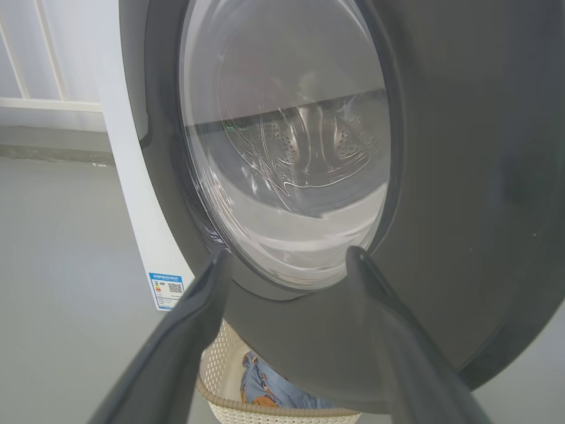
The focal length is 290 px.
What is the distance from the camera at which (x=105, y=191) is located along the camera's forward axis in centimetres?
111.8

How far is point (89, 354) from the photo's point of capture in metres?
0.57

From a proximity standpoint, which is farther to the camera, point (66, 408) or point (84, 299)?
point (84, 299)

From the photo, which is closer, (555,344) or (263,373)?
(263,373)

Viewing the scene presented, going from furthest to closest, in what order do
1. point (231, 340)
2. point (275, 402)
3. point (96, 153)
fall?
point (96, 153)
point (231, 340)
point (275, 402)

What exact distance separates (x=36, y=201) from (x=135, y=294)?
0.67m

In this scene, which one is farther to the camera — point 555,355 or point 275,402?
point 555,355

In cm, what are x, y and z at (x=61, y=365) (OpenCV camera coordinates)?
(-41.1, 28.7, 54.1)

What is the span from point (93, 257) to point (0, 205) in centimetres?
52.4

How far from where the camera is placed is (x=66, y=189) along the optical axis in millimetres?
1118

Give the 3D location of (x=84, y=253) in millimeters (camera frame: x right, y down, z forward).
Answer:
(-548, 115, 812)

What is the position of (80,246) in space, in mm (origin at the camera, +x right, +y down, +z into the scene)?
(-576, 99, 838)

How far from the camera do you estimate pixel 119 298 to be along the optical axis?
2.238 feet

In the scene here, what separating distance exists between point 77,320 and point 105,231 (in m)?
0.34

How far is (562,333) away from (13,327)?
1.24 metres

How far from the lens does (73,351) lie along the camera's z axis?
0.57 meters

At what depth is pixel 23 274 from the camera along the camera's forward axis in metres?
0.73

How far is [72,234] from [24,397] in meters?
0.50

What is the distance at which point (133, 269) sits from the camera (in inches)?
30.14

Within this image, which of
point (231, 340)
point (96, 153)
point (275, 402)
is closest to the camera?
point (275, 402)

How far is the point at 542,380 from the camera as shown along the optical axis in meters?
0.54

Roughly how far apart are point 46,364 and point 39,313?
146 mm

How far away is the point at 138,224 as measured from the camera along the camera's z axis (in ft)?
1.69
